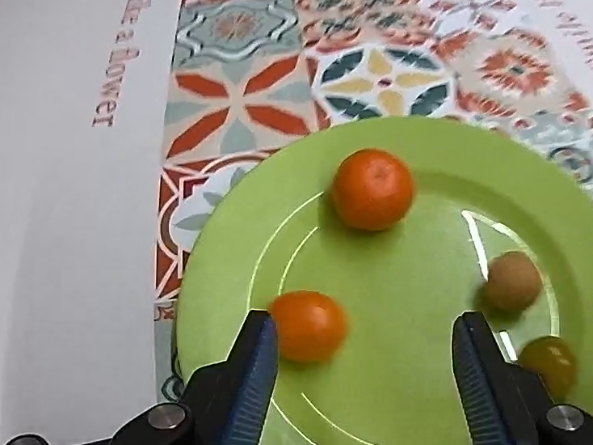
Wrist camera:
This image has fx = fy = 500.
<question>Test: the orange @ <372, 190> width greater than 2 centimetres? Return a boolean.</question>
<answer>true</answer>
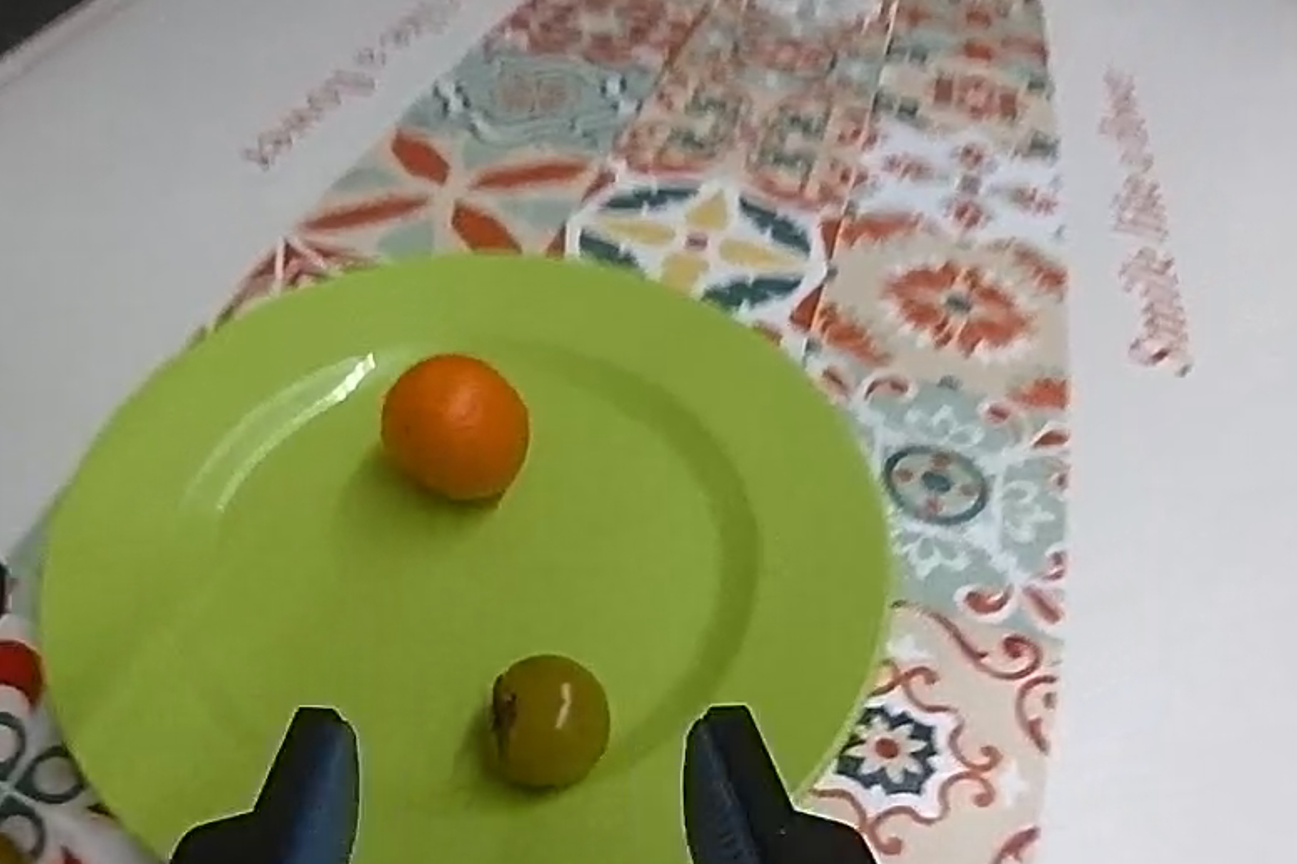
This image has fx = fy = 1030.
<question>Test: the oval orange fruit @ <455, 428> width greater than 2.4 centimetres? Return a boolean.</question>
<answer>true</answer>
